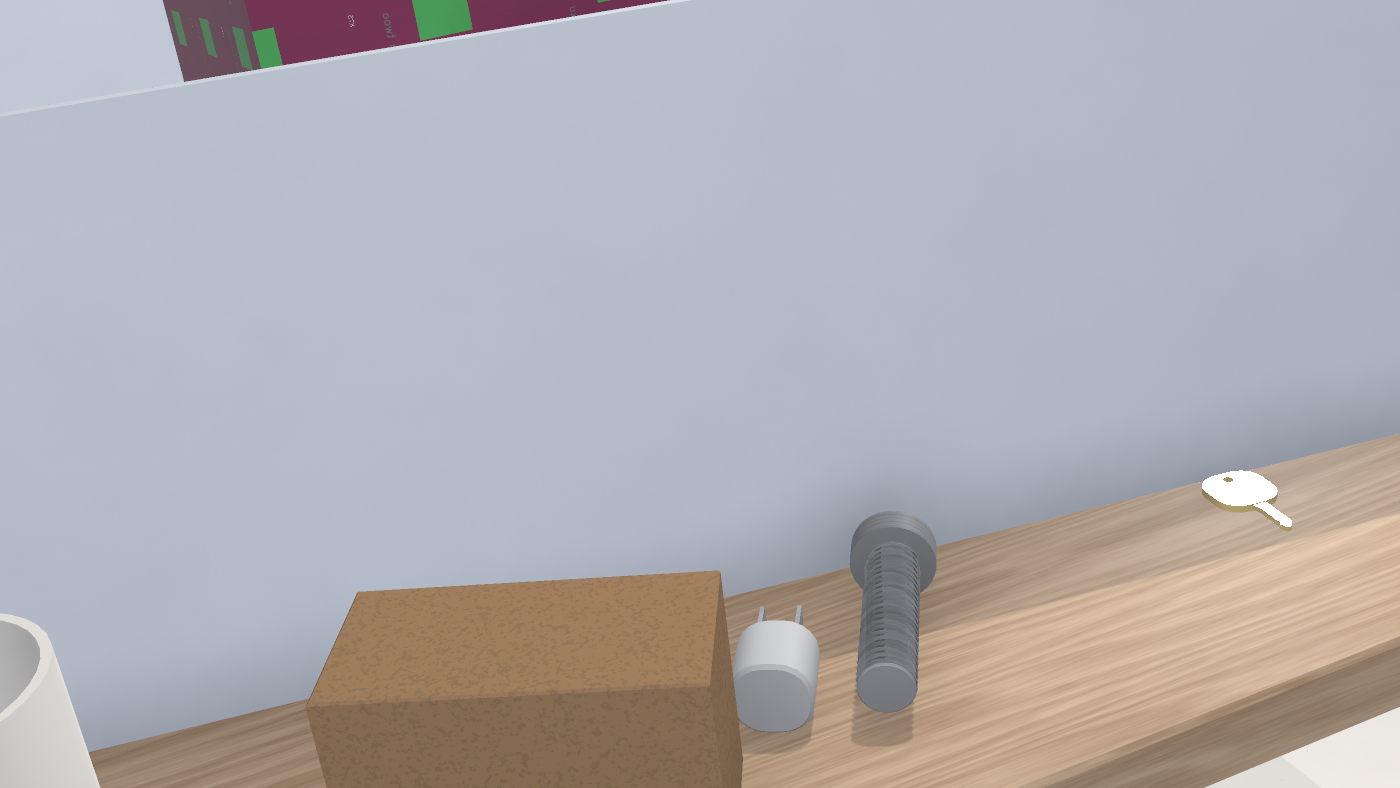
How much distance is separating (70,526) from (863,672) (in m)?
0.260

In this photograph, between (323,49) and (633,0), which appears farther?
(633,0)

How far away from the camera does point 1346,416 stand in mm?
648

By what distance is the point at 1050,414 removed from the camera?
609 mm

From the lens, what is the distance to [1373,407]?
0.649 metres

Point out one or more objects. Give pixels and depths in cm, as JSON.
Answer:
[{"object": "key", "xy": [1245, 495], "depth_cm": 62.3}, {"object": "bolt", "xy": [890, 605], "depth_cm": 54.2}]

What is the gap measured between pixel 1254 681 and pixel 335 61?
350 millimetres

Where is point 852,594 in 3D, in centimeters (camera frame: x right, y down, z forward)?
(5.6, 7.4, 59.6)

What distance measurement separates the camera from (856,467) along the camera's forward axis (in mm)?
596

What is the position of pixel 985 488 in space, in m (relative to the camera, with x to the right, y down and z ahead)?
(0.108, 0.036, 0.615)

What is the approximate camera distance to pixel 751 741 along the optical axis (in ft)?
1.725

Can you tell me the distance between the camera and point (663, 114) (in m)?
0.523

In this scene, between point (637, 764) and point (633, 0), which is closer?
point (637, 764)

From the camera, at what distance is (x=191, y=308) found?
0.508 metres

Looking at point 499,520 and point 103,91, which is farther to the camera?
point 103,91

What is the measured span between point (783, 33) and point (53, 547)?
0.289 m

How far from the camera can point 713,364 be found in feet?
1.849

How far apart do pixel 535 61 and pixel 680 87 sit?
1.88 inches
